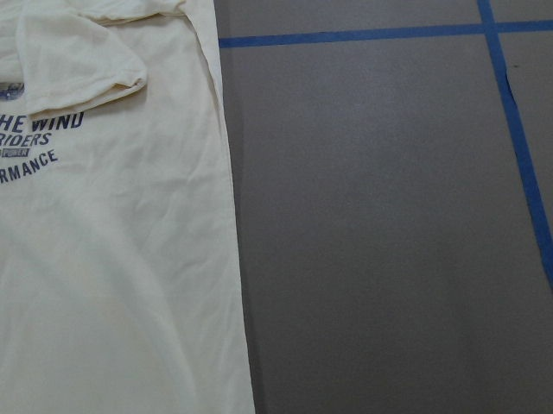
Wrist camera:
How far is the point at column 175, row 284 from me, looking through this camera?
254 mm
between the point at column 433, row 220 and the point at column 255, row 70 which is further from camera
The point at column 255, row 70
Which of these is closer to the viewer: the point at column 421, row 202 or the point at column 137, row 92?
The point at column 421, row 202
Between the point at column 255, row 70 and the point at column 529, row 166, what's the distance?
209 mm
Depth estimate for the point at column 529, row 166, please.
271 mm
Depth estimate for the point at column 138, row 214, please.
272 mm
